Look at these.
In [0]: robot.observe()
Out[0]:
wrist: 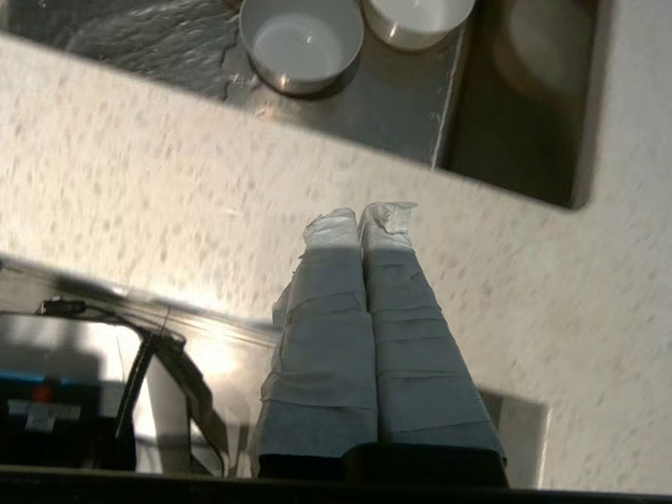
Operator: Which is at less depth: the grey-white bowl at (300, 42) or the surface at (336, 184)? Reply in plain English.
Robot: Between the grey-white bowl at (300, 42) and the surface at (336, 184), the one that comes first in depth is the surface at (336, 184).
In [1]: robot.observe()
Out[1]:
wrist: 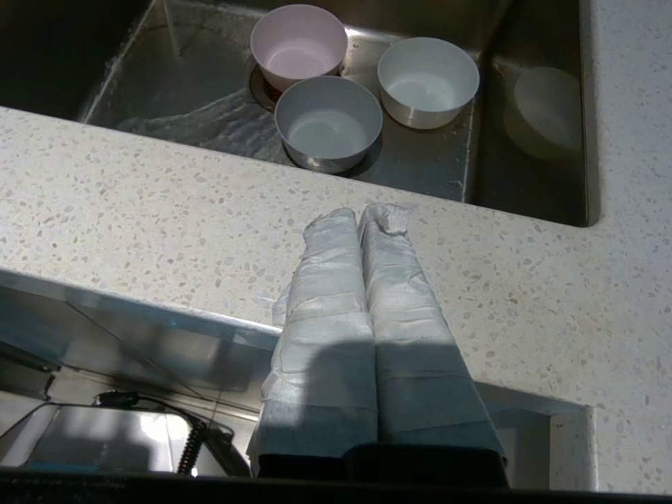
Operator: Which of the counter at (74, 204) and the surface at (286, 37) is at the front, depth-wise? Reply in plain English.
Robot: Weighing the counter at (74, 204) against the surface at (286, 37) for camera distance, the nearer is the counter at (74, 204).
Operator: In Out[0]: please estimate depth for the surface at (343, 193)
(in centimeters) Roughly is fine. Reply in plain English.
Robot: As far as I can tell, the surface at (343, 193) is 22 cm from the camera.
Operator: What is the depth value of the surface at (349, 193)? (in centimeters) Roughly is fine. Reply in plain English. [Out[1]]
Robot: Measured from the camera, the surface at (349, 193) is 26 cm away.
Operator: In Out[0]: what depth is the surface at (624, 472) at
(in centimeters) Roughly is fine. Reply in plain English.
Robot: The surface at (624, 472) sits 21 cm from the camera.
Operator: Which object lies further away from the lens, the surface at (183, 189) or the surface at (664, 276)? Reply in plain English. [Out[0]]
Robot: Of the two, the surface at (183, 189) and the surface at (664, 276), the farther is the surface at (664, 276).
